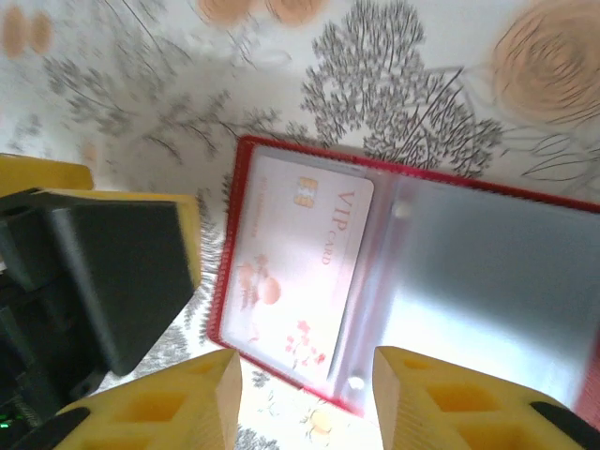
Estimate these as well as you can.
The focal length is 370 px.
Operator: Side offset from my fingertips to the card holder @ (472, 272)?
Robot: 0.059 m right.
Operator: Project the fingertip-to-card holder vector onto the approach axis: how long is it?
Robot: 0.040 m.
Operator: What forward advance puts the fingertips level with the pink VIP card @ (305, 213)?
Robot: 0.078 m.
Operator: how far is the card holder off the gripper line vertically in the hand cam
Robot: 0.002 m up.
